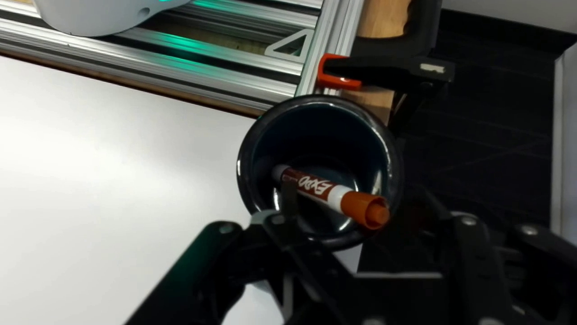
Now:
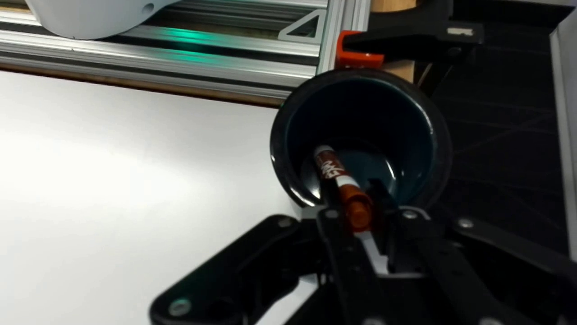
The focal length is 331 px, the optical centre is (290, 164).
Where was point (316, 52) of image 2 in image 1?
[299, 71]
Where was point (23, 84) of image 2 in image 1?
[20, 71]
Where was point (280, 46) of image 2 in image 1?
[266, 61]
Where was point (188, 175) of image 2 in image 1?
[167, 175]
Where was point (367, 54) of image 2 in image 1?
[345, 79]
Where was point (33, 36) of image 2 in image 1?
[32, 28]
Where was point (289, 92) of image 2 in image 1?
[269, 106]
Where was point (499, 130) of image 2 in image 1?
[493, 151]
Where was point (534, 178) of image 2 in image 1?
[523, 202]
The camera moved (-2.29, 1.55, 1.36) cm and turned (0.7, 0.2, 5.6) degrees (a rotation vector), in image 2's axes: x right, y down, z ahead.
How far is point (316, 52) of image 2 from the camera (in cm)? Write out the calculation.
Match in image 1: (299, 71)
Lens distortion: small
With the camera's turn undone = (299, 71) rotated by (-0.7, -0.2, -5.6) degrees = (289, 75)
Shift in x = 289 - 316 = -27 px
Pixels from centre = 289 - 290 = -1 px
Depth = (focal length * move right - pixels from centre * move ahead) / shift = (331 * (-2.29) - (-1) * 1.36) / (-27) = (-757.99 - (-1.36)) / (-27) = -756.63 / (-27) = 28.0 cm
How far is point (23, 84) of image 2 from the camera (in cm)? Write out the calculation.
Match in image 1: (20, 71)
Lens distortion: small
With the camera's turn undone = (20, 71) rotated by (-0.7, -0.2, -5.6) degrees = (11, 102)
Shift in y = 102 - 84 = 18 px
Pixels from centre = 102 - 164 = -62 px
Depth = (focal length * move down - pixels from centre * move ahead) / shift = (331 * 1.55 - (-62) * 1.36) / 18 = (513.05 - (-84.32)) / 18 = 597.37 / 18 = 33.2 cm
